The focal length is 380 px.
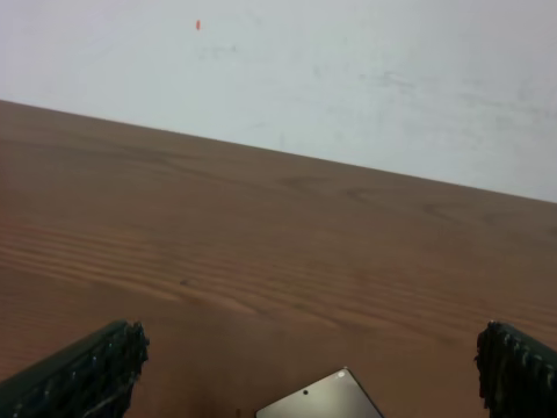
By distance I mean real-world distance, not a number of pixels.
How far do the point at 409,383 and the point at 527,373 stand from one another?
0.229 metres

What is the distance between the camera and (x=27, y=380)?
0.225ft

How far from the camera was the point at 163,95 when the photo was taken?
0.595 metres

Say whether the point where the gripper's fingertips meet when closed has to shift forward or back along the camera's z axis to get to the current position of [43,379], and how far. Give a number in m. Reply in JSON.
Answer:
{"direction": "back", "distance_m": 0.025}

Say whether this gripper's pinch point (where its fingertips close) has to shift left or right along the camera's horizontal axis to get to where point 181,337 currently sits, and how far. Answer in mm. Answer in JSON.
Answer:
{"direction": "left", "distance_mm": 81}

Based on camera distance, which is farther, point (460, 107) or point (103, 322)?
point (460, 107)

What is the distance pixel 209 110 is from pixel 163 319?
1.243 ft

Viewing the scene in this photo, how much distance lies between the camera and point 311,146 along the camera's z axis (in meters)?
0.608

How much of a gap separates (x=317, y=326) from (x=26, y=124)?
51.9cm

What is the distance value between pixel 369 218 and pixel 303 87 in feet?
0.745

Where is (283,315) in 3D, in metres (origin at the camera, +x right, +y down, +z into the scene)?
(0.005, 0.091, 0.323)

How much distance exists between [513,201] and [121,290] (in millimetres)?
581

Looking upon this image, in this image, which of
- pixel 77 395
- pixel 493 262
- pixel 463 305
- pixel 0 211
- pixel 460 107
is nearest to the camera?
pixel 77 395

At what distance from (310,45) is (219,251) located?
329 mm

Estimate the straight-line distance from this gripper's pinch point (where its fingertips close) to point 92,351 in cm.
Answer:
4.9

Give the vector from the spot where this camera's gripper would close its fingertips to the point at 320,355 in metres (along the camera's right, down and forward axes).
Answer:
(0.025, 0.081, 0.196)

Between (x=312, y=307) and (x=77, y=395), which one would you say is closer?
(x=77, y=395)

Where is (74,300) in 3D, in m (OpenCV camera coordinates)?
(-0.160, 0.072, 0.311)

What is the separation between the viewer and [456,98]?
1.781 feet

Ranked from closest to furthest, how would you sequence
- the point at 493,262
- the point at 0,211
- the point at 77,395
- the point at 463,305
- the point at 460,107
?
the point at 77,395, the point at 463,305, the point at 0,211, the point at 493,262, the point at 460,107

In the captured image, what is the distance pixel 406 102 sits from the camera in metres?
0.555

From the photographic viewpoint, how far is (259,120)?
0.596 meters

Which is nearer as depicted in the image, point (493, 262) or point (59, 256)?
point (59, 256)

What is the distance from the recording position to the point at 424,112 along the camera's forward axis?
0.558m

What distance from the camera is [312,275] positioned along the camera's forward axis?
1.213 ft

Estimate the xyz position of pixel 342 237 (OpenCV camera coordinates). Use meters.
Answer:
(0.075, 0.033, 0.434)

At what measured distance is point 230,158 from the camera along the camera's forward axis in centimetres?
56.9
